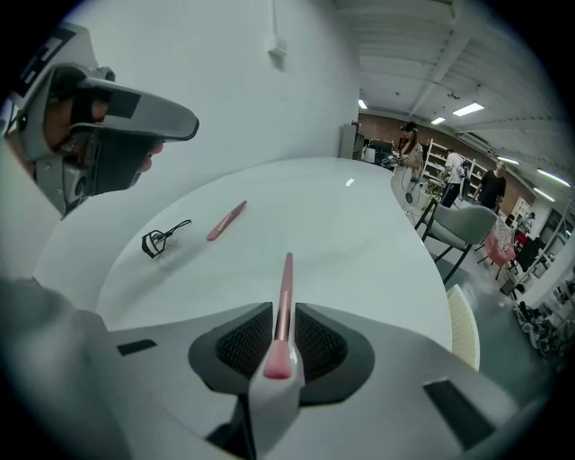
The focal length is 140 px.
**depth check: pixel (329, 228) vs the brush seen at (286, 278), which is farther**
Pixel (329, 228)

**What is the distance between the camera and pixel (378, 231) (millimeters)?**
Around 202 mm

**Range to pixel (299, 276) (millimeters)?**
Around 144 mm

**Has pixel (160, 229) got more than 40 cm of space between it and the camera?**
No

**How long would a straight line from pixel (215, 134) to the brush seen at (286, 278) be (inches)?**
Around 20.2 in

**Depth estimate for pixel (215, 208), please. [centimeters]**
Around 26.6 cm

